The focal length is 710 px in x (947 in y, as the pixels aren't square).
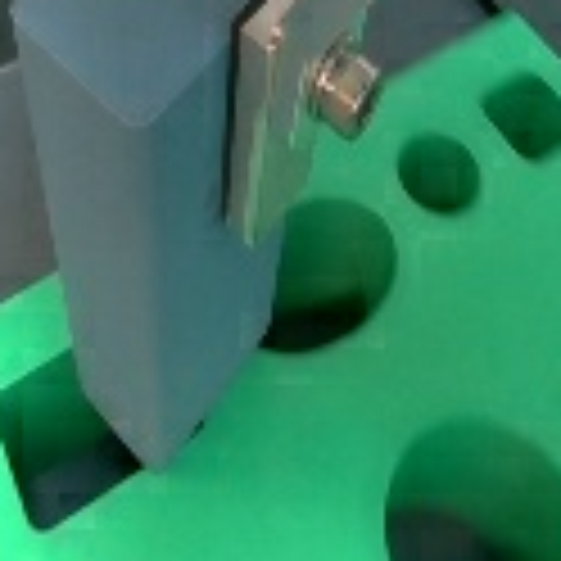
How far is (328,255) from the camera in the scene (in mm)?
250

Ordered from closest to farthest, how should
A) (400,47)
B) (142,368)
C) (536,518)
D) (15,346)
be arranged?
(142,368) → (15,346) → (536,518) → (400,47)

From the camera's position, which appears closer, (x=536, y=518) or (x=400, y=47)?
(x=536, y=518)

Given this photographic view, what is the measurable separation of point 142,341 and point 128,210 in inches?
1.27

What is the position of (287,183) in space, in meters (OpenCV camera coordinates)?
(0.001, -0.014, 0.135)

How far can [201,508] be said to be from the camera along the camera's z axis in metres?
0.18

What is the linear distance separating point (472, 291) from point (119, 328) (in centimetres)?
11.9

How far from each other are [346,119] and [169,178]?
30mm

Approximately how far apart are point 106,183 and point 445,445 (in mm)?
132

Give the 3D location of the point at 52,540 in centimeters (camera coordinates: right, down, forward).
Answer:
(-5.9, 5.1, 17.6)

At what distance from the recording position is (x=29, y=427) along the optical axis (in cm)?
20.9

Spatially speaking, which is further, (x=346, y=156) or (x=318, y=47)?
(x=346, y=156)

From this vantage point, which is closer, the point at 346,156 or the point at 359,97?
the point at 359,97

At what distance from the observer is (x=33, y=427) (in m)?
0.21

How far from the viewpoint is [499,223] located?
237mm

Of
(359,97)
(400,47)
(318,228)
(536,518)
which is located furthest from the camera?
(400,47)

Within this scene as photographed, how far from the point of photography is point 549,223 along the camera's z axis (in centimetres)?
23.9

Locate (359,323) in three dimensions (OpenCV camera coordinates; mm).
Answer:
(28, 12, 266)

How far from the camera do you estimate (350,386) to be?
0.21 metres

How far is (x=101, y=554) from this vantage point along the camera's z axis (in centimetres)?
17.6

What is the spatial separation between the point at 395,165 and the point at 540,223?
4.6 centimetres

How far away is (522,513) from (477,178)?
8.1 cm

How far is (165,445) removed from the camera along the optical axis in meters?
0.18
